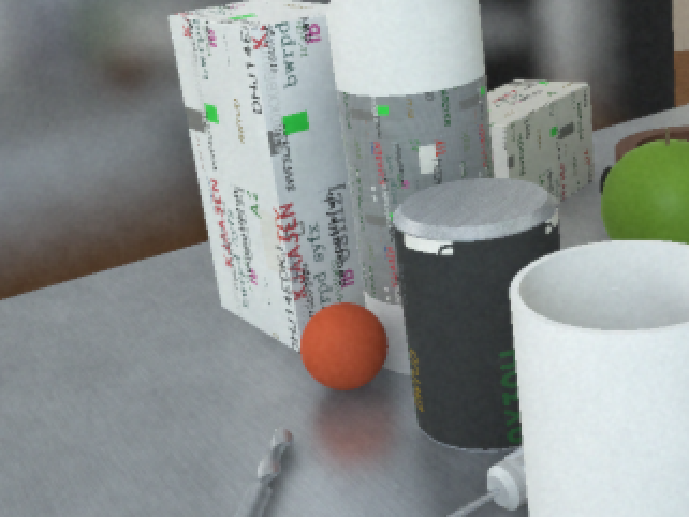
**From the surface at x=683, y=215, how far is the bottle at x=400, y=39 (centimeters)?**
About 21.1 cm

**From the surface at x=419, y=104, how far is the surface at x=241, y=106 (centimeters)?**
About 11.2 cm

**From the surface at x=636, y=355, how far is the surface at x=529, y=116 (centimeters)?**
About 43.0 cm

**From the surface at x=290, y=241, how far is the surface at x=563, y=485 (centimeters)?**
About 26.2 cm

